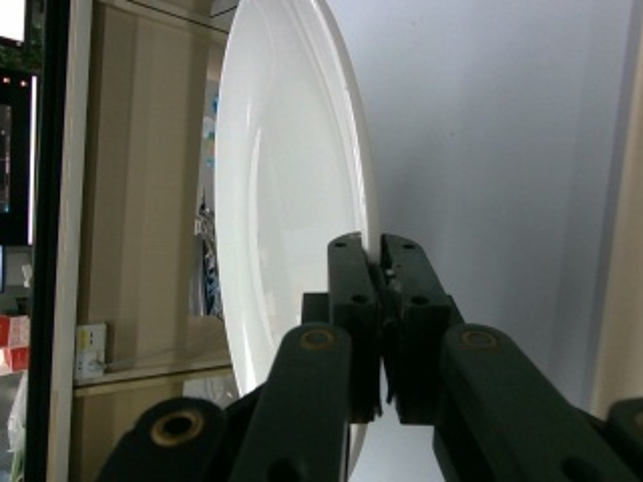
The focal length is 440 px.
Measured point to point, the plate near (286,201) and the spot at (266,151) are 2.7 cm apart.
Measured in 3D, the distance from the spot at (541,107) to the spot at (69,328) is 134.5 cm.
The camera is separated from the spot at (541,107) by 17.0 cm.
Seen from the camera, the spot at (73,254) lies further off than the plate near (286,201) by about 106.3 cm.
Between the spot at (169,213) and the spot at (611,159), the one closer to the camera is the spot at (611,159).
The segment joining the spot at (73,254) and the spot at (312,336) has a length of 138.9 cm.
